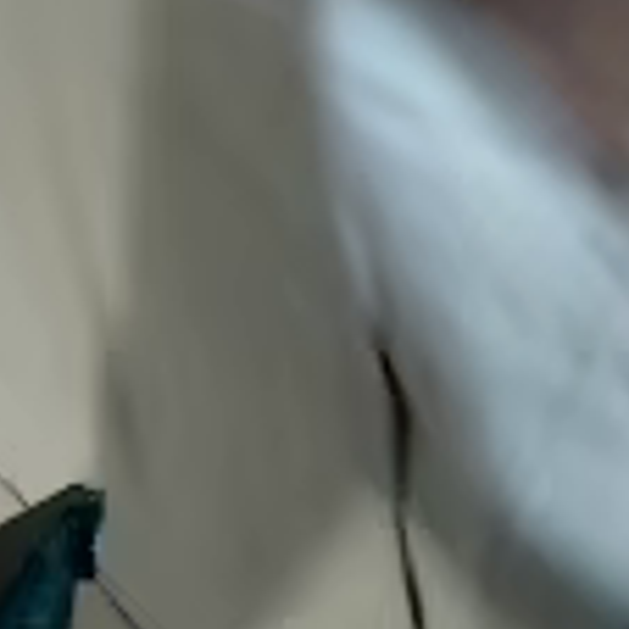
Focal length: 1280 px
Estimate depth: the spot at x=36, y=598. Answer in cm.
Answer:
15.4cm
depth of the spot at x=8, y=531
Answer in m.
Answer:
0.156m
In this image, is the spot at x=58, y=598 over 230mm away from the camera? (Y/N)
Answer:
N
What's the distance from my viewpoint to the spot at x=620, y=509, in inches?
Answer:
6.5in
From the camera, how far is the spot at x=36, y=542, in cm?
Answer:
15.5cm
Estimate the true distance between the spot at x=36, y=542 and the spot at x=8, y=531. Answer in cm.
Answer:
0.4cm
